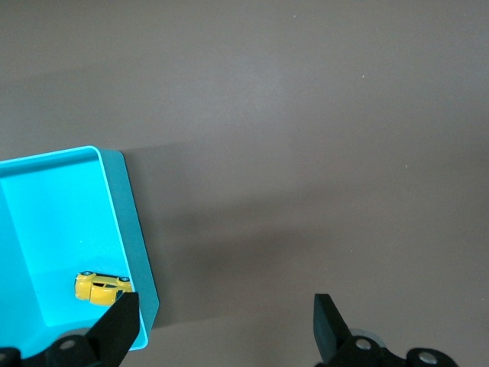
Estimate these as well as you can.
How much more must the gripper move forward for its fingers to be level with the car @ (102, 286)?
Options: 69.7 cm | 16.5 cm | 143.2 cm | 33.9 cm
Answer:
33.9 cm
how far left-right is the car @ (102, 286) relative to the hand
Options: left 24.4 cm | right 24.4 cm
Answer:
left 24.4 cm
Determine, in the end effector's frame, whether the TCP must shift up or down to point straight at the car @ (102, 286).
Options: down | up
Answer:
down
